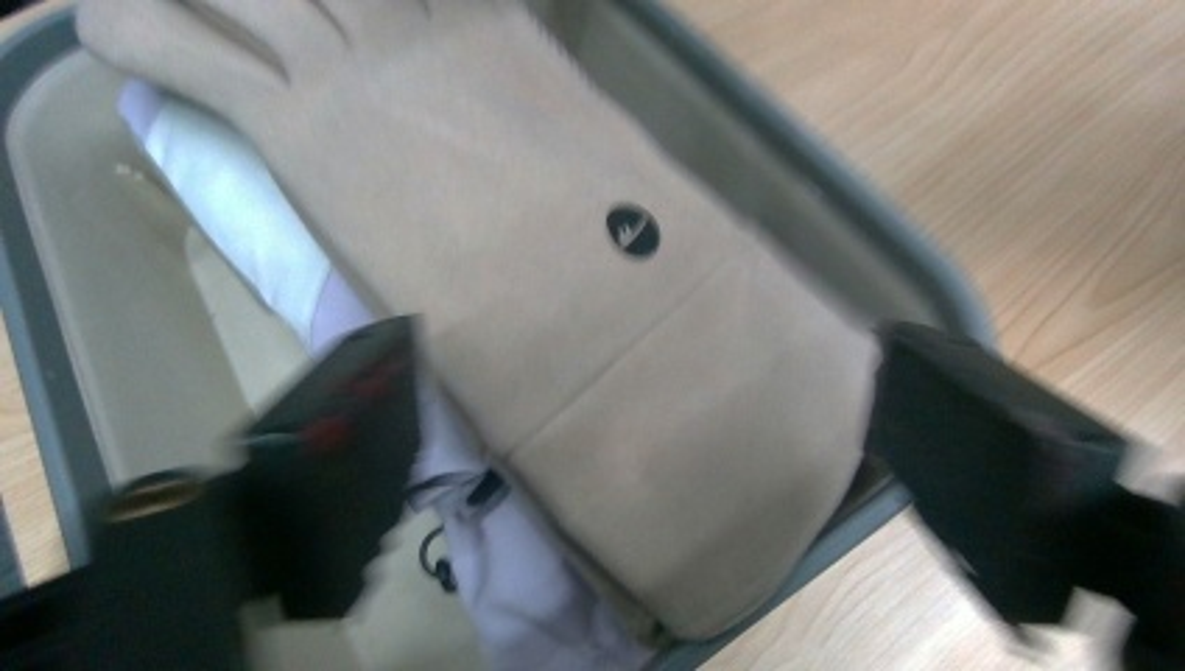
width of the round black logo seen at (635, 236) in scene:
1.2 centimeters.
